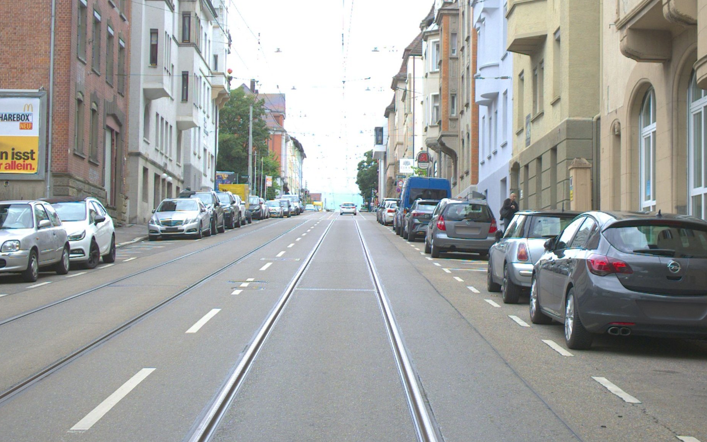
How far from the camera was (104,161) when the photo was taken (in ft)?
155

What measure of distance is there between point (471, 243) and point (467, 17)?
35.7 meters

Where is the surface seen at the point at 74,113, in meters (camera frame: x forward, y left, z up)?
(43.49, 9.27, 3.55)

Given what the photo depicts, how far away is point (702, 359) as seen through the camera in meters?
13.2

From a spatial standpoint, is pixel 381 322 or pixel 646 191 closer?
pixel 381 322

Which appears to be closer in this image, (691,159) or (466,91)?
(691,159)

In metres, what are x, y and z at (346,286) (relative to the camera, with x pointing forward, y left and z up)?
(22.46, 0.12, -1.12)

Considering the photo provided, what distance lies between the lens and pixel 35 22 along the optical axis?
4359 centimetres

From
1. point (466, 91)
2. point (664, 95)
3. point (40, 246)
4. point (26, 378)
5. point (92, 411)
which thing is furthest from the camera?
point (466, 91)

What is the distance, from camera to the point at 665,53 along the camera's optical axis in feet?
76.6

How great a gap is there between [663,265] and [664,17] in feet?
33.8

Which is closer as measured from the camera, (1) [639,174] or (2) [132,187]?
(1) [639,174]

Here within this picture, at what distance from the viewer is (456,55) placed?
67728 mm

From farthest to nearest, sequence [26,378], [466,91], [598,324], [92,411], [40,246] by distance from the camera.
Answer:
[466,91], [40,246], [598,324], [26,378], [92,411]

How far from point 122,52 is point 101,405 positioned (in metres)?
43.1

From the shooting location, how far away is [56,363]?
466 inches

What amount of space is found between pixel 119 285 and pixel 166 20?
39378mm

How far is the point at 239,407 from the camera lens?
31.8 ft

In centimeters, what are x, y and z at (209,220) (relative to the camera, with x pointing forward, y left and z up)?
(4563, 503, 3)

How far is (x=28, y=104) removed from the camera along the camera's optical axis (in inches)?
1707

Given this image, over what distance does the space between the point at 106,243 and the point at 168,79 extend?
109 ft

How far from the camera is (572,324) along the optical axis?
46.6 ft

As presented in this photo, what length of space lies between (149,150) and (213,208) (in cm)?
1263
